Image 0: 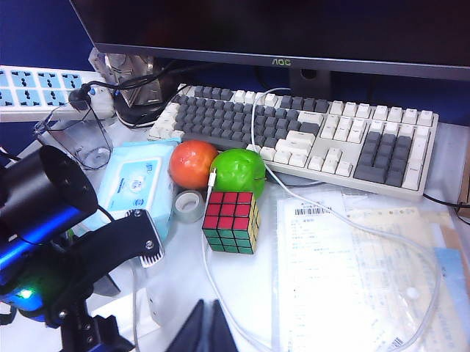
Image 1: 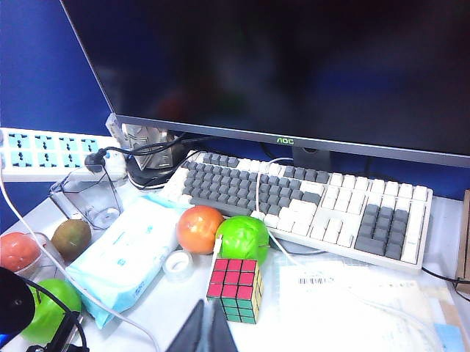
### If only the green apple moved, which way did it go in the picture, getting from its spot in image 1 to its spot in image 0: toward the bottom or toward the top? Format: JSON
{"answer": "toward the top"}

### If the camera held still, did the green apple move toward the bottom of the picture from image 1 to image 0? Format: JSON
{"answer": "no"}

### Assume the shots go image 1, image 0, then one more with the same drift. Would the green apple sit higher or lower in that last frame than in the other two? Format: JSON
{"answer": "higher"}

